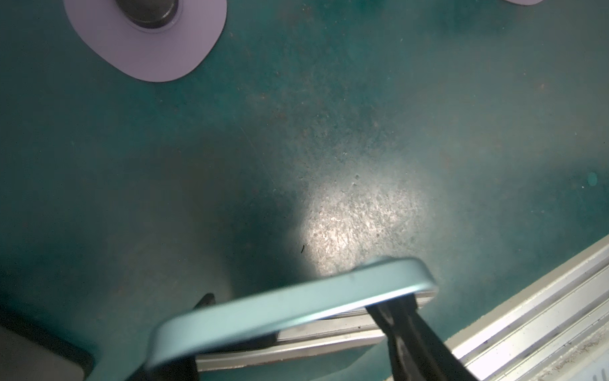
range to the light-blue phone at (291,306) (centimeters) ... 5
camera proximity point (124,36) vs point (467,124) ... point (124,36)
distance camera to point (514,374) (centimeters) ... 21
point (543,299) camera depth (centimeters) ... 21
